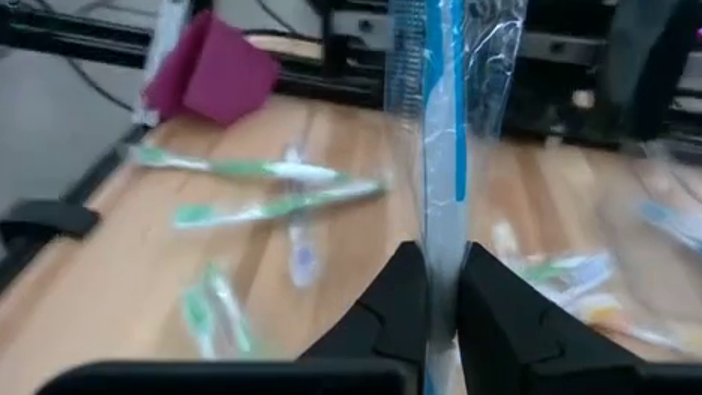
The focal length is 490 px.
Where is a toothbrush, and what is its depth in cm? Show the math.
Position in the image: (149, 155)
Opposite edges: (131, 154), (349, 179)
Size in pixels = sqrt((349 - 131)^2 + (179 - 154)^2) = 219 px
Real size ≈ 18.8 cm
Depth = focal length * real size / size in pixels = 490 * 18.8 / 219 = 42.1 cm
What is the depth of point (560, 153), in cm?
56.5
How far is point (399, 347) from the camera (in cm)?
6.2
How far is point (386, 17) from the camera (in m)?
0.210
